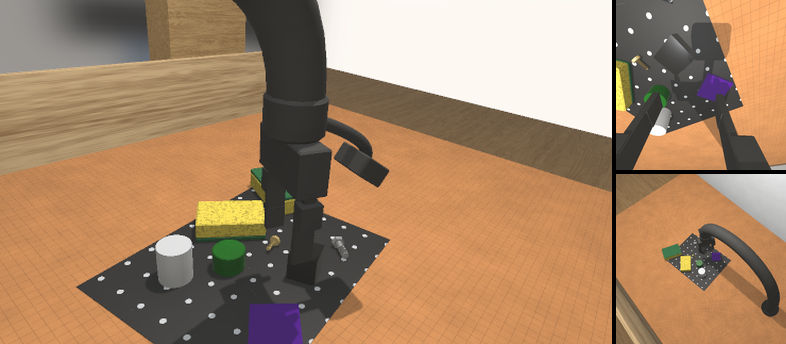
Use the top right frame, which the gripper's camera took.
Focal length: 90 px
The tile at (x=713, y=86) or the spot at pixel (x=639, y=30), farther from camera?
the tile at (x=713, y=86)
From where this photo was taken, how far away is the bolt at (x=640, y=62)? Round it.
0.14 m
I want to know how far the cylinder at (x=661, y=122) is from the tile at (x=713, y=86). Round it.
0.13 m
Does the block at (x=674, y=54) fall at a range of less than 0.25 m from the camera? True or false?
true
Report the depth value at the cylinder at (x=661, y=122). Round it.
0.18 m
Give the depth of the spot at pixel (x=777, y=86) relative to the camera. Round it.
0.19 m
